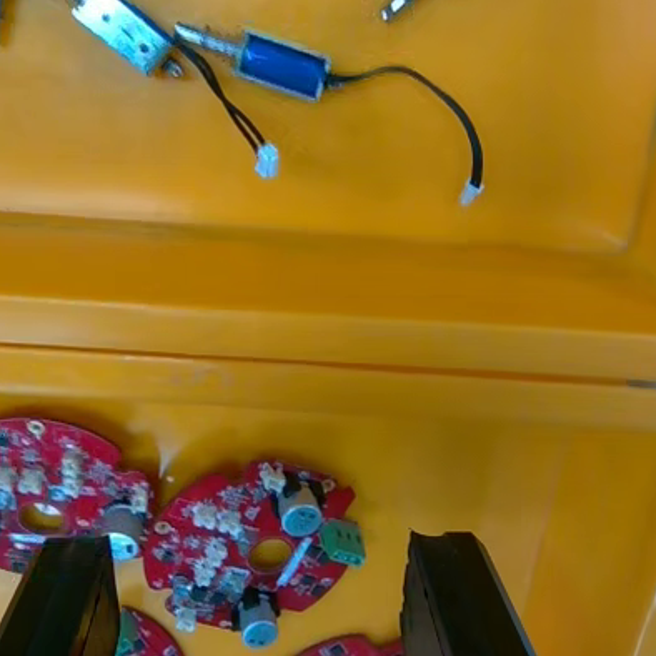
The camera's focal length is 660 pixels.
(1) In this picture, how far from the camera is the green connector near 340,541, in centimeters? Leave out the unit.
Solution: 26.9
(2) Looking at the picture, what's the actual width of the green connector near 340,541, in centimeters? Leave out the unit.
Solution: 1.7
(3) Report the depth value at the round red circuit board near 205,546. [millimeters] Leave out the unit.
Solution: 269
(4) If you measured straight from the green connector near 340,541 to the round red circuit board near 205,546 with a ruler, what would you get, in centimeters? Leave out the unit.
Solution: 5.6
